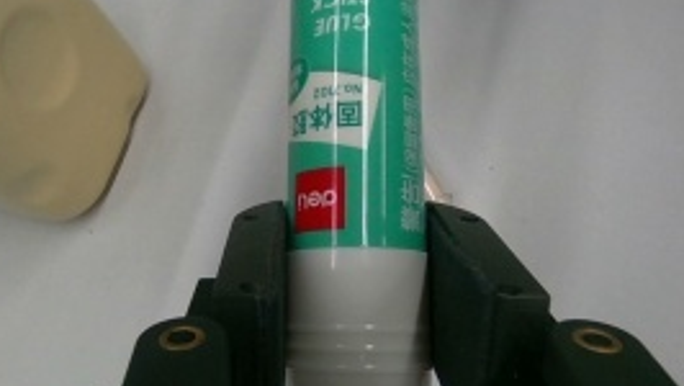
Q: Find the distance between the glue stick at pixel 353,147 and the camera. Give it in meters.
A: around 0.083 meters
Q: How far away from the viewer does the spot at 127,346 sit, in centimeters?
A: around 20.6 centimeters
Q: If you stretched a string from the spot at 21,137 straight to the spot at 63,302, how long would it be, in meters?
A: around 0.075 meters
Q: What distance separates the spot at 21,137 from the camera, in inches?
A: around 7.0 inches
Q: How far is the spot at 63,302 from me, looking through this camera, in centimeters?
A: around 21.7 centimeters
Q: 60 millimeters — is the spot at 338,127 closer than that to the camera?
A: no
